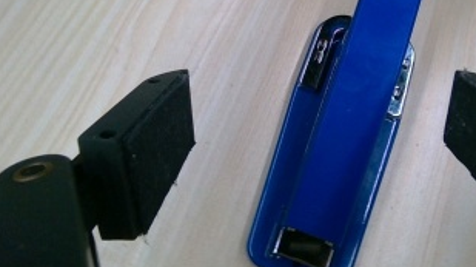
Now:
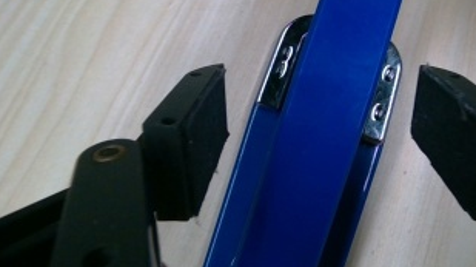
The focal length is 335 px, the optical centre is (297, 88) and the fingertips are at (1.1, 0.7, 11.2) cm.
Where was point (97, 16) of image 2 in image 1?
[159, 13]
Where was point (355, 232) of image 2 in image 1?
[375, 198]
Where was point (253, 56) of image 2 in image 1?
[291, 48]
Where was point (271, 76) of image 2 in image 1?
[310, 63]
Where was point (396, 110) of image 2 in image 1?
[411, 93]
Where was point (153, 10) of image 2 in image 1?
[206, 9]
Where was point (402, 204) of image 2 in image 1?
[415, 170]
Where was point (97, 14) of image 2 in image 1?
[159, 12]
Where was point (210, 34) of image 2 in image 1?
[255, 30]
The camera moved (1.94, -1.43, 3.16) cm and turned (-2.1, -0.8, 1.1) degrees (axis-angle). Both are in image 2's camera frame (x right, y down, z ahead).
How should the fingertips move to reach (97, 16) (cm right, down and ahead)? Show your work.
In image 1: (159, 13)
Lens distortion: small
With the camera's turn undone = (159, 13) rotated by (2.1, 0.8, -1.1) degrees = (162, 3)
Shift in x = 162 - 97 = 65 px
Pixels from centre = 162 - 297 = -135 px
Depth = (focal length × move right - pixels from centre × move ahead) / shift = (335 × 1.94 - (-135) × 3.16) / 65 = (649.9 - (-426.6)) / 65 = 1076.5 / 65 = 16.6 cm
Right of the camera = (x - centre x) × depth / focal length = (97 - 297) × 16.6 / 335 = -9.9 cm
Down from the camera = (y - centre y) × depth / focal length = (16 - 88) × 16.6 / 335 = -3.6 cm
From the fingertips = (right, down, depth) - fingertips = (-9.9, -3.6, 16.6) - (1.1, 0.7, 11.2) = (-11.0, -4.3, 5.4) cm
Would the fingertips close on that exact spot? no
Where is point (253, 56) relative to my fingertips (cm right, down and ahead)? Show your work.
In image 1: (291, 48)
Lens distortion: small
With the camera's turn undone = (291, 48) rotated by (2.1, 0.8, -1.1) degrees = (295, 36)
Shift in x = 295 - 253 = 42 px
Pixels from centre = 295 - 297 = -2 px
Depth = (focal length × move right - pixels from centre × move ahead) / shift = (335 × 1.94 - (-2) × 3.16) / 42 = (649.9 - (-6.32)) / 42 = 656.22 / 42 = 15.6 cm
Right of the camera = (x - centre x) × depth / focal length = (253 - 297) × 15.6 / 335 = -2.0 cm
Down from the camera = (y - centre y) × depth / focal length = (56 - 88) × 15.6 / 335 = -1.5 cm
From the fingertips = (right, down, depth) - fingertips = (-2.0, -1.5, 15.6) - (1.1, 0.7, 11.2) = (-3.1, -2.2, 4.4) cm
Would the fingertips close on that exact spot? no
